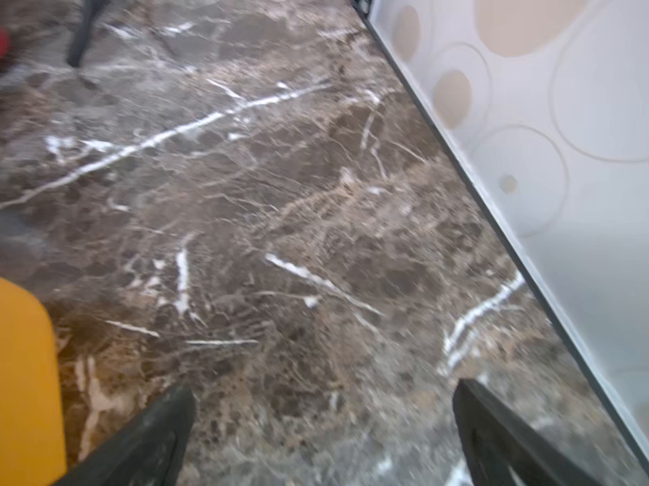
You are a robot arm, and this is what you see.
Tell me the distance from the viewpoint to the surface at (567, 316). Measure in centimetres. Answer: About 24.1 cm.
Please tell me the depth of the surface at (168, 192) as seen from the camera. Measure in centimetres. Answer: About 19.3 cm.
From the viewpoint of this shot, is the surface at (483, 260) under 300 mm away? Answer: Yes.
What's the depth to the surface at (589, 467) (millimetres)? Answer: About 167 mm.
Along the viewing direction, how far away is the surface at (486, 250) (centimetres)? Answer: About 21.5 cm.
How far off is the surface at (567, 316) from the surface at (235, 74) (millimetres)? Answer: About 360 mm.
